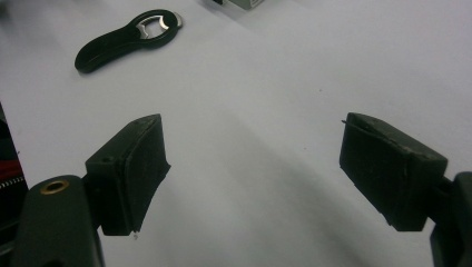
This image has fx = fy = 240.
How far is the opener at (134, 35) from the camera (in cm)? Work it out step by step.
Physical span ~ 9.6 cm
Endpoints: (76, 57), (181, 18)
Apparent span = sqrt((181 - 76)**2 + (57 - 18)**2) = 112 px
Distance = focal length * physical span / apparent span = 240 * 9.6 / 112 = 20.6 cm
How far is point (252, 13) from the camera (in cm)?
20.3
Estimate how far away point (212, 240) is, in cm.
12.4
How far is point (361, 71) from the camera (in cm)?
15.5
